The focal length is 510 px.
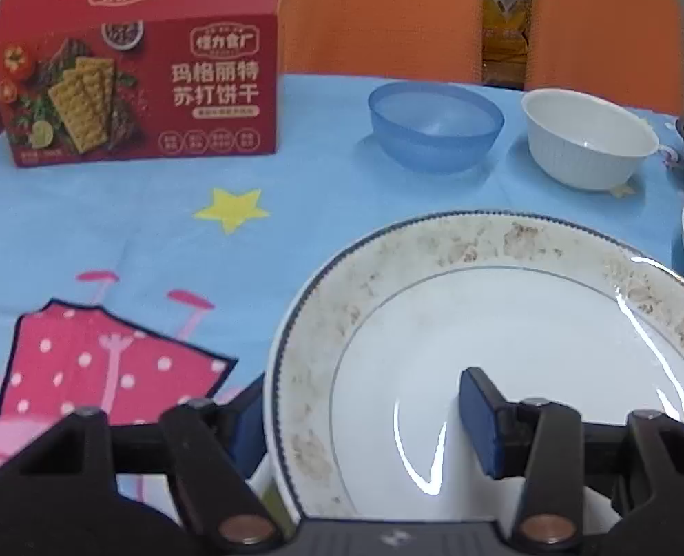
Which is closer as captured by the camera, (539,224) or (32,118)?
(539,224)

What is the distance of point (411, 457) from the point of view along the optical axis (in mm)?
148

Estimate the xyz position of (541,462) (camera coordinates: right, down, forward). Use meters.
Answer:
(0.033, 0.031, 0.078)

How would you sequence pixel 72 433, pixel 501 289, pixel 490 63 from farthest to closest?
1. pixel 490 63
2. pixel 501 289
3. pixel 72 433

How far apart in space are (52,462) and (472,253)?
0.516 ft

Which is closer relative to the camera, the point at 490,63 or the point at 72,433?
the point at 72,433

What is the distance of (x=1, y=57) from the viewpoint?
0.966 ft

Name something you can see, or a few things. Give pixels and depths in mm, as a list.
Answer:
- red cracker carton [136, 100]: 335 mm
- table [122, 238]: 298 mm

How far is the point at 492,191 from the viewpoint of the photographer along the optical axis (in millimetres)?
352

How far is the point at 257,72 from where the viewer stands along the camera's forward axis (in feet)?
1.09

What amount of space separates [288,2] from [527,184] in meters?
0.67

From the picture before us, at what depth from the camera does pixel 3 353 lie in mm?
225

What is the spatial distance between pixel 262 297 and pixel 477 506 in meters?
0.16

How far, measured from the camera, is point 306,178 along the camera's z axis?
0.35 m

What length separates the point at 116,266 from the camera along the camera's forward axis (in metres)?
0.28

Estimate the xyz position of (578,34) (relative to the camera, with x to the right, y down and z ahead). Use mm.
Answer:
(444, -467, 826)

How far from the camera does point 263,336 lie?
9.74 inches

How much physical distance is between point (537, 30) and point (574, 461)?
0.96 metres
